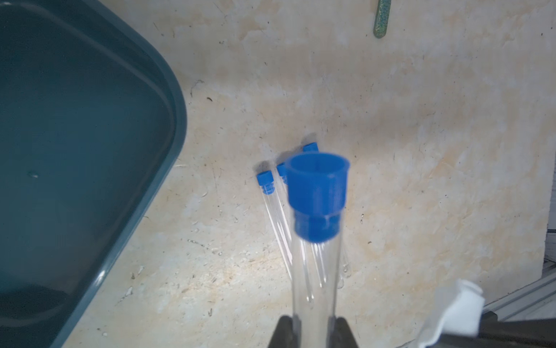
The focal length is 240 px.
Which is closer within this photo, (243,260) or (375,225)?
(243,260)

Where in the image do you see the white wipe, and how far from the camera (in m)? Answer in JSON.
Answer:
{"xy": [452, 309], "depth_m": 0.094}

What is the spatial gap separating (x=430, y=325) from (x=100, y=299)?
260 millimetres

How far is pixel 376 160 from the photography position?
0.920ft

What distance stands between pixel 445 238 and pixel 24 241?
455 mm

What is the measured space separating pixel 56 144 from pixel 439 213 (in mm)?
415

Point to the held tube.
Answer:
(314, 295)

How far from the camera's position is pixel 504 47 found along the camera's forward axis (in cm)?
31.0

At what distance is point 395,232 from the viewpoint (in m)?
0.301

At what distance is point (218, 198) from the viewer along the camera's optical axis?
241mm

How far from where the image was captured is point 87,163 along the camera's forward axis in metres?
0.210

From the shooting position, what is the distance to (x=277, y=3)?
0.767 ft

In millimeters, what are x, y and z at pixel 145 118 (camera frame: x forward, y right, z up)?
(217, -108, 42)

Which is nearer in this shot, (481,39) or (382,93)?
(382,93)

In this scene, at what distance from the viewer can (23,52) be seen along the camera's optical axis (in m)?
0.193

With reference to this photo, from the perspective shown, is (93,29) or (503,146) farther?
(503,146)

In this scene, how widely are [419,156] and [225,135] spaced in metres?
0.239

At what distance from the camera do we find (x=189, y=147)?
230 millimetres

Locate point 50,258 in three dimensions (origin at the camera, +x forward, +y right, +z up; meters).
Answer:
(0.211, -0.179, -0.064)
